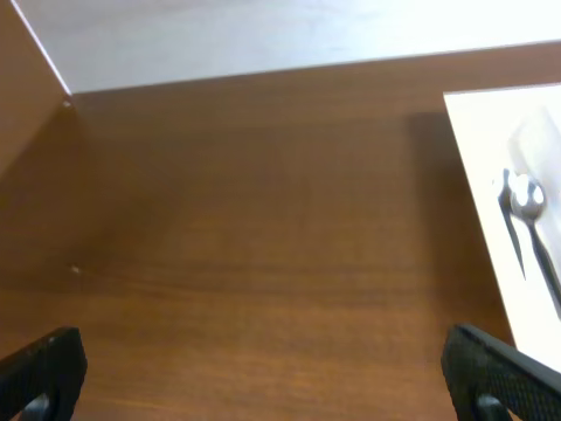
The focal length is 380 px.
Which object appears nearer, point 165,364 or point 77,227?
point 165,364

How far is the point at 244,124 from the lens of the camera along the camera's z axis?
541mm

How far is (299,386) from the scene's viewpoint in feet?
0.96

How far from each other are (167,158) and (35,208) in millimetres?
189

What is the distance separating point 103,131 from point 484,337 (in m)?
0.63

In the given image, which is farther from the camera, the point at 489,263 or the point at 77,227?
the point at 77,227

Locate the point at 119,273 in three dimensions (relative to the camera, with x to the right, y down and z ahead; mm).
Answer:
(-172, 67, 397)

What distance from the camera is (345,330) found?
1.043 feet

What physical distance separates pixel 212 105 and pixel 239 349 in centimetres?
39.6

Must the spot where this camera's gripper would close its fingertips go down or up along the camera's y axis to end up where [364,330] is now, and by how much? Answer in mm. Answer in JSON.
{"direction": "down", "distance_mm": 65}

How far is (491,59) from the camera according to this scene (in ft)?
1.78

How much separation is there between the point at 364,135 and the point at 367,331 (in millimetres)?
258

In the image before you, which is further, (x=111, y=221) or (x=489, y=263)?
(x=111, y=221)

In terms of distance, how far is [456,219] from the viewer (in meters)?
0.37

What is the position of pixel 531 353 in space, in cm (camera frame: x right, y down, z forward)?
(15.7, 9.0, 24.1)

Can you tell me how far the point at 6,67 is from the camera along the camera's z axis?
22.70 inches

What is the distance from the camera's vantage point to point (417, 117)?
0.49 m

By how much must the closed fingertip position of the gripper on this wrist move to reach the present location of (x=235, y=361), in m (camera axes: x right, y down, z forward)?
(-0.033, 0.092, 0.219)

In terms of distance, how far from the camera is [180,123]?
0.57 m

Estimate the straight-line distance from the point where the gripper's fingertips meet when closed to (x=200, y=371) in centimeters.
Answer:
24.8

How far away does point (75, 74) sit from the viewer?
67.5 centimetres

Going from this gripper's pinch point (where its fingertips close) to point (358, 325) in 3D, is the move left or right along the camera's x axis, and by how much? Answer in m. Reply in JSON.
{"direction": "right", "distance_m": 0.069}

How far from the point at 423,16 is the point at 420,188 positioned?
0.29 metres

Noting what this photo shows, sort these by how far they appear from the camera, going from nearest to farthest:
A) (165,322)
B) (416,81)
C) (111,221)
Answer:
(165,322) → (111,221) → (416,81)

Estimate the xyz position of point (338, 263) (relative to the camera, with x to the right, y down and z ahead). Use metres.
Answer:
(0.054, 0.050, 0.362)

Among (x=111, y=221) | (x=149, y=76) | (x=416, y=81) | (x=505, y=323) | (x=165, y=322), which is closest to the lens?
(x=505, y=323)

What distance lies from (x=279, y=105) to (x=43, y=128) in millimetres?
419
